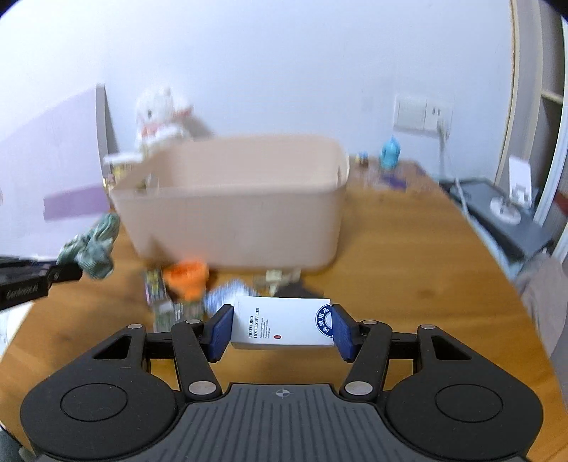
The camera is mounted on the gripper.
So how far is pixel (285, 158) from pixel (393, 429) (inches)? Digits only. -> 16.2
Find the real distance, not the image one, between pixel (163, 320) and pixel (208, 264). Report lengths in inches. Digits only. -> 3.7
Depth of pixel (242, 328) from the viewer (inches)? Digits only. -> 5.0
